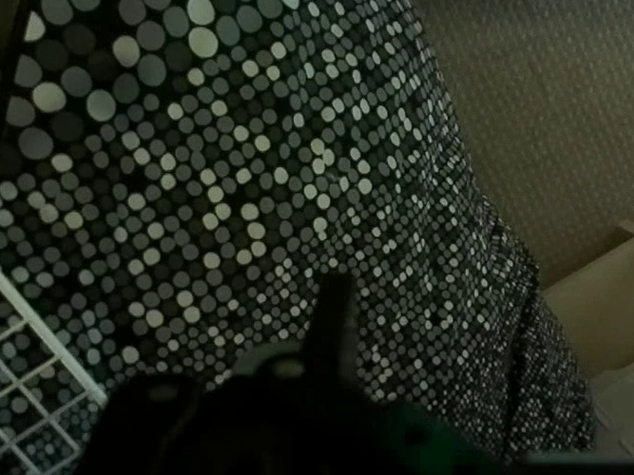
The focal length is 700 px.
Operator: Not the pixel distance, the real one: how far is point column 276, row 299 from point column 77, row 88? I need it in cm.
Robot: That's roughly 21.9 cm.
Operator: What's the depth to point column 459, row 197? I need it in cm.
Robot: I'd say 68.4 cm.
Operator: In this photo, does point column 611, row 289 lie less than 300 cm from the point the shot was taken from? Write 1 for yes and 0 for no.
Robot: 1
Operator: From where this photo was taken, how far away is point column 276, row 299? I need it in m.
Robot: Depth: 0.585 m.
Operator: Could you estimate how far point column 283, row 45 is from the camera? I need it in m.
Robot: It's about 0.580 m away.
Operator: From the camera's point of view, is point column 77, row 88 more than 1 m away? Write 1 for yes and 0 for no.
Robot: 0
